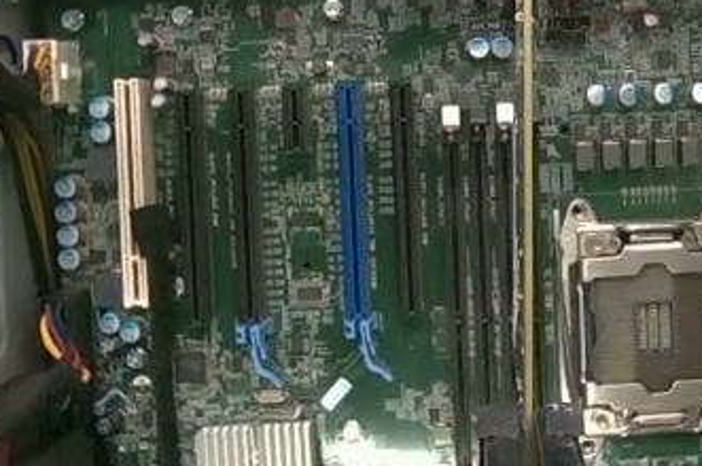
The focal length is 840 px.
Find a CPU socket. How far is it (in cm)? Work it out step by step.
Location: (654, 344)
Edge pixels: (652, 223), (658, 432)
Size in pixels = √((658 − 652)² + (432 − 223)²) = 209 px
Real size ≈ 8.3 cm
Distance = focal length × real size ÷ size in pixels = 840 × 8.3 ÷ 209 = 33.4 cm
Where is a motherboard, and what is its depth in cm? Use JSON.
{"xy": [323, 128], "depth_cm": 32.7}
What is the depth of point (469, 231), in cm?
32.9
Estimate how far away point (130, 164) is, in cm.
31.1
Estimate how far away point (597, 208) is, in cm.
33.2
